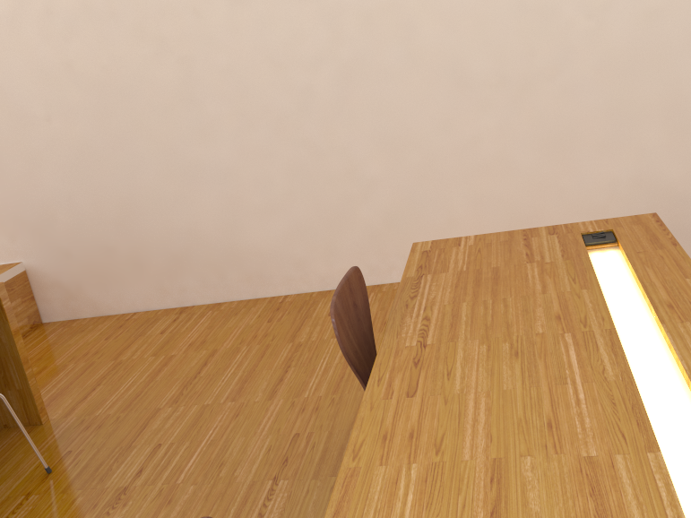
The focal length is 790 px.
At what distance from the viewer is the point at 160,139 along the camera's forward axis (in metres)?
4.14

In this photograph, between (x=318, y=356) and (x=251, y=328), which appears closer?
(x=318, y=356)

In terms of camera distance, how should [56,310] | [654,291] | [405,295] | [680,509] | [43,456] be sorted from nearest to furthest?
1. [680,509]
2. [654,291]
3. [405,295]
4. [43,456]
5. [56,310]

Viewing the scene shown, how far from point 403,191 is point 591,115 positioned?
3.16 ft

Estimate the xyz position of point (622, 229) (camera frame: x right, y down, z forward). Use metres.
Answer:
(0.81, -0.09, 2.33)

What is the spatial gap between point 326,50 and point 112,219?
4.88ft

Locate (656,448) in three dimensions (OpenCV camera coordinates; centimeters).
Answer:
(49, 30, 123)

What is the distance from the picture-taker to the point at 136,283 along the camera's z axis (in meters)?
4.42

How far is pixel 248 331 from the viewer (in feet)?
12.6

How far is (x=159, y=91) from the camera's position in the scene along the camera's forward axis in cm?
406

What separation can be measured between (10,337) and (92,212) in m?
1.33

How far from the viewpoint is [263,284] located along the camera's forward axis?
4.29 metres

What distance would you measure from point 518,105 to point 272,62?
3.96 ft

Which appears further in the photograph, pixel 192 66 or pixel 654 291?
pixel 192 66

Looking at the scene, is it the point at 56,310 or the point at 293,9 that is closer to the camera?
the point at 293,9

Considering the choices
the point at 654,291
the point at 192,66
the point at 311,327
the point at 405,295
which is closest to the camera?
the point at 654,291

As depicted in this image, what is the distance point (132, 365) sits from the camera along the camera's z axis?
369cm

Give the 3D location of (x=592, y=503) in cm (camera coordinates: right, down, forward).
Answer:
(36, 35, 113)

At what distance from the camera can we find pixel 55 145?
4.25 meters

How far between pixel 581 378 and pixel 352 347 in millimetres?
629

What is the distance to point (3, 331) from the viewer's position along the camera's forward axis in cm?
312

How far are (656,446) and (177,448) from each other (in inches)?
77.2

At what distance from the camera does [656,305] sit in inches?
69.4
